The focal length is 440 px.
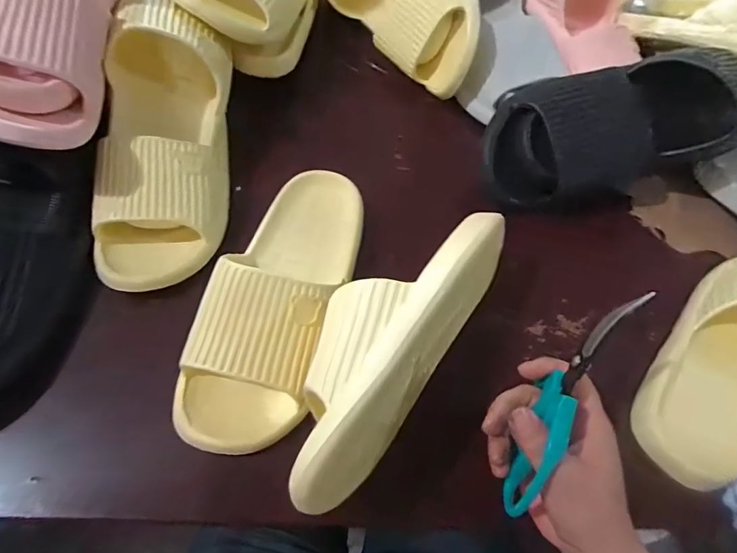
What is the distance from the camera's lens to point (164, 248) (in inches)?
14.06

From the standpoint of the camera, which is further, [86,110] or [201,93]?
[201,93]

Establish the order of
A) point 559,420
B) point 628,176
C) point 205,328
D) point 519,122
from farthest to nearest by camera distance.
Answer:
point 628,176, point 519,122, point 205,328, point 559,420

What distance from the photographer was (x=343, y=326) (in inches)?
10.52

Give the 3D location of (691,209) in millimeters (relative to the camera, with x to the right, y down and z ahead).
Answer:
(329, -68, 462)

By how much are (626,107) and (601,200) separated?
0.088 m

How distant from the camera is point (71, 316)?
1.153ft

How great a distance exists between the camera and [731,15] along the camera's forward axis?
0.460 m

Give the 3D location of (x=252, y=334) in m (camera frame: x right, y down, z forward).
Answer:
(-0.080, 0.040, 0.302)

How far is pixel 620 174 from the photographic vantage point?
1.498 feet

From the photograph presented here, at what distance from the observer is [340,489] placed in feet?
0.847

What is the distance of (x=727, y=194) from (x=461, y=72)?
29.6 cm

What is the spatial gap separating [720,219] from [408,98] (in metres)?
0.348

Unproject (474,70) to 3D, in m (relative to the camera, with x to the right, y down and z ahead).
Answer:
(0.114, -0.222, 0.485)

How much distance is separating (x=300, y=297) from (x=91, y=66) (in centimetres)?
23.6

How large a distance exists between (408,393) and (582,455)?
0.374ft

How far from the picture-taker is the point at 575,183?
1.463ft

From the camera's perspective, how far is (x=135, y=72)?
369 mm

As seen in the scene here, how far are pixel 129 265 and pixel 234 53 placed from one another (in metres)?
0.249

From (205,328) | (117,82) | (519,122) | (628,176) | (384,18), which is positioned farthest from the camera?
(384,18)

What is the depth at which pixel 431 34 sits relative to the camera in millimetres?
470

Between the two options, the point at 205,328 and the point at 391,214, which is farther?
the point at 391,214

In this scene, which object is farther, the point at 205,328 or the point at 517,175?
the point at 517,175
